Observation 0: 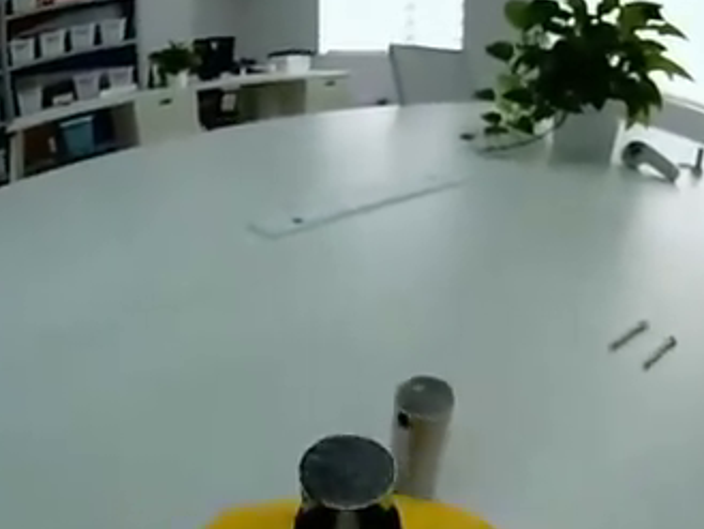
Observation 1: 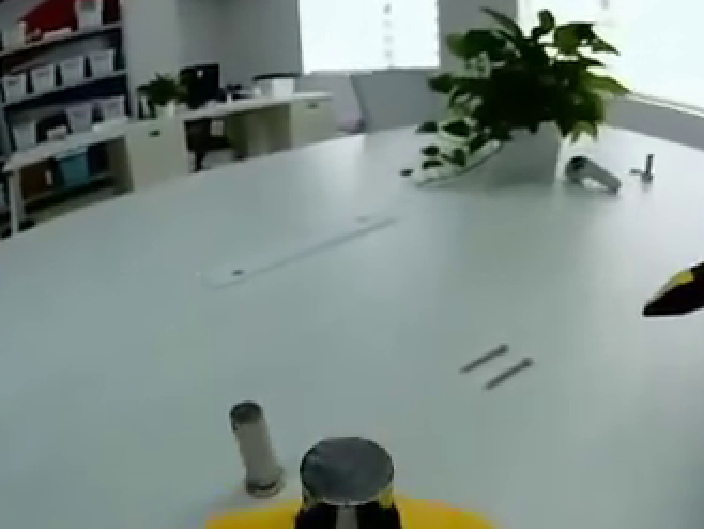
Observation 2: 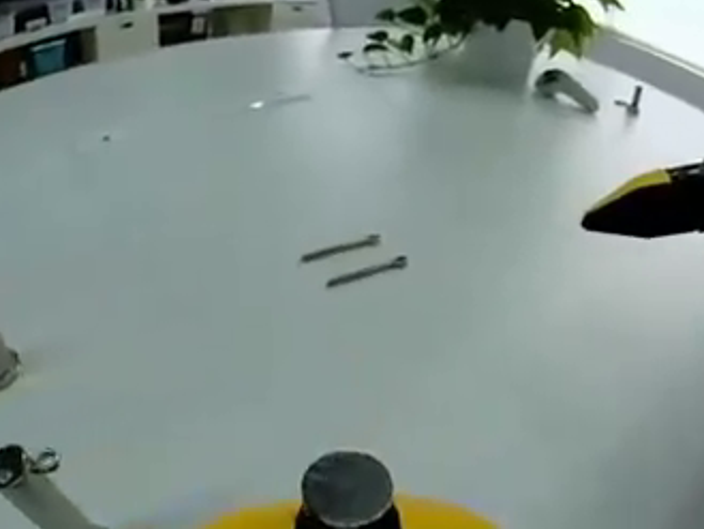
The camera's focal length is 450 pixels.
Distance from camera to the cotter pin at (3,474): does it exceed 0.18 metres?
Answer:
no
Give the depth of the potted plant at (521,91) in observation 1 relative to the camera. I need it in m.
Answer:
0.806 metres
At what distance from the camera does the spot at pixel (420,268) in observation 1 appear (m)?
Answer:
0.517 metres
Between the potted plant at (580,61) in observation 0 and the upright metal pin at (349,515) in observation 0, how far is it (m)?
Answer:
0.871 metres
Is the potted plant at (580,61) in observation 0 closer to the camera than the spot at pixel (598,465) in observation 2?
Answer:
no
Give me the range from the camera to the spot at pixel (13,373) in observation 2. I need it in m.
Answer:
0.167 metres
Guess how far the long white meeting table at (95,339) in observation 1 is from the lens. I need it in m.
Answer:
0.411 metres
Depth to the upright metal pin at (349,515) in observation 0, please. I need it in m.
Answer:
0.081 metres
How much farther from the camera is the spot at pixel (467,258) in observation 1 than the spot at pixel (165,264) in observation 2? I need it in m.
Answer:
0.289 metres
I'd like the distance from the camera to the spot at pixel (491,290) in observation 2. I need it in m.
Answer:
0.251 metres
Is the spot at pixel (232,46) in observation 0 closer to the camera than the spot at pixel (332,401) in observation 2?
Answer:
no
